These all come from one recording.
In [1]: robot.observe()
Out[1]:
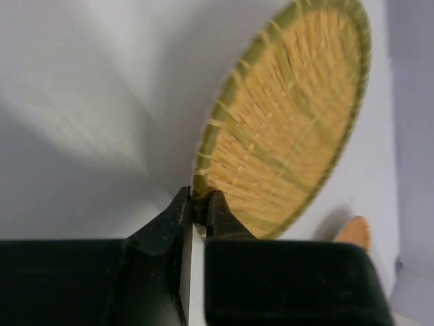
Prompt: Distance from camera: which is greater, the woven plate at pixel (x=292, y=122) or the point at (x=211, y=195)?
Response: the woven plate at pixel (x=292, y=122)

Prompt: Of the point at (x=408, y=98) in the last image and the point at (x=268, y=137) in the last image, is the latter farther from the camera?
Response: no

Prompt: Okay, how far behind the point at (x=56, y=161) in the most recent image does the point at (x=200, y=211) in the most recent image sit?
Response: approx. 26 mm

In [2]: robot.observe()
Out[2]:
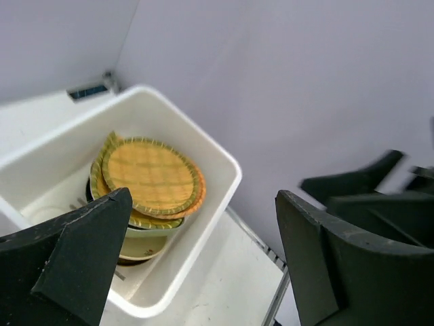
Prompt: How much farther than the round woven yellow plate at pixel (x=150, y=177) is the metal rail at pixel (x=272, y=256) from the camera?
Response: approx. 226 mm

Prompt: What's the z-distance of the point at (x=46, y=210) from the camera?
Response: approx. 456 mm

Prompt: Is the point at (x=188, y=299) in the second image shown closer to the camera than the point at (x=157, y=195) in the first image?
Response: no

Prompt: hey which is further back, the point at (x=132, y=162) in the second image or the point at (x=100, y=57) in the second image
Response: the point at (x=100, y=57) in the second image

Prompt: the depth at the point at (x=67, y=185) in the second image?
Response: approx. 498 mm

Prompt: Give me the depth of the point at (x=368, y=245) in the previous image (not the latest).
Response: approx. 391 mm

